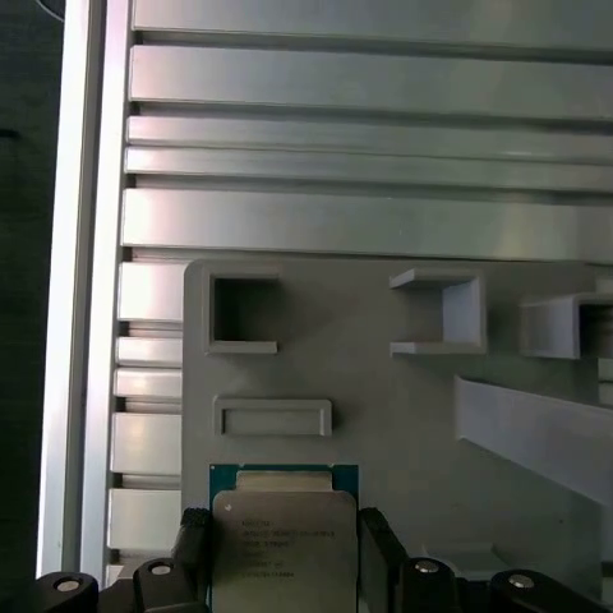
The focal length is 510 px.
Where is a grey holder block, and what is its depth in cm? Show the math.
Location: (574, 326)
Edge pixels: (578, 294), (578, 358)
Apparent size = 358 − 294 = 64 px
True size ≈ 2.9 cm
Distance = focal length × true size ÷ apparent size = 510 × 2.9 ÷ 64 = 23.1 cm
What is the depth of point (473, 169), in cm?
27.2
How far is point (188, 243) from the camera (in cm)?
26.8
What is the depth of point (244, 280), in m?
0.242
